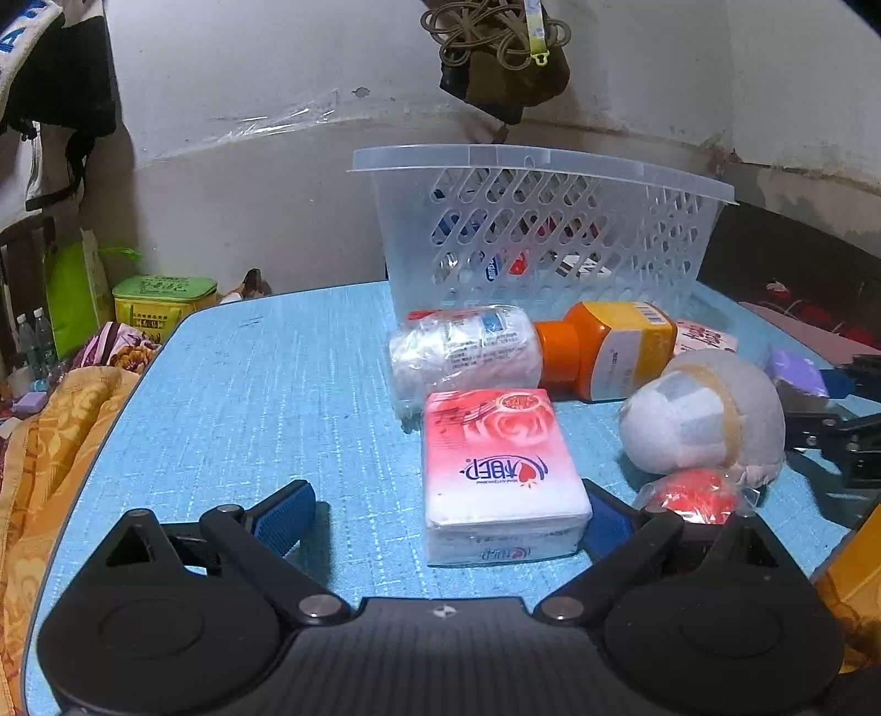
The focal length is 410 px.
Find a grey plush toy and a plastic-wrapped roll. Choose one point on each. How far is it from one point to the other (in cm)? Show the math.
Grey plush toy: at (705, 416), depth ≈ 12.6 cm
Plastic-wrapped roll: at (463, 350), depth ≈ 18.1 cm
Gap across the image ≈ 9.0 cm
Depth gap = 18.1 - 12.6 = 5.5 cm
Total distance = √(gap across the image² + depth gap²) = √(9.0² + 5.5²) = 10.5 cm
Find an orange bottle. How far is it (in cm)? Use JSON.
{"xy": [612, 350], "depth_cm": 19.1}
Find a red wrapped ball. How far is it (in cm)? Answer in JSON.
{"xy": [697, 496], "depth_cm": 11.2}
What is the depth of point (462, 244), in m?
0.238
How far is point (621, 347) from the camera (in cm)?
19.1
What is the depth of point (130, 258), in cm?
82.7
